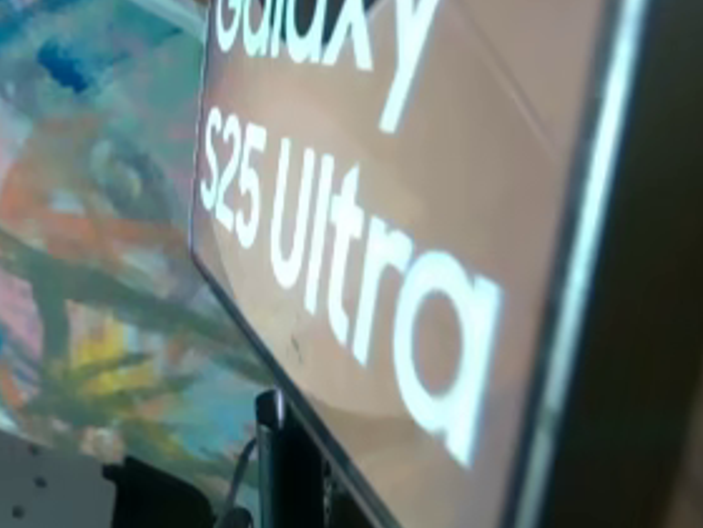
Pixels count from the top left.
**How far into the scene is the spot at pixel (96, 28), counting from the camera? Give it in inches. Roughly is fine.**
The spot at pixel (96, 28) is at a depth of 33 in.

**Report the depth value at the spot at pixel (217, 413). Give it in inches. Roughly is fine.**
Along the camera's viewing axis, the spot at pixel (217, 413) is 53 in out.

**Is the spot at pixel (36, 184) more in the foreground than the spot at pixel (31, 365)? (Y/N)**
Y

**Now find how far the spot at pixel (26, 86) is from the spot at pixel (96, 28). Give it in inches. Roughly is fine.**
Going straight from the spot at pixel (96, 28) to the spot at pixel (26, 86) covers 5 in.

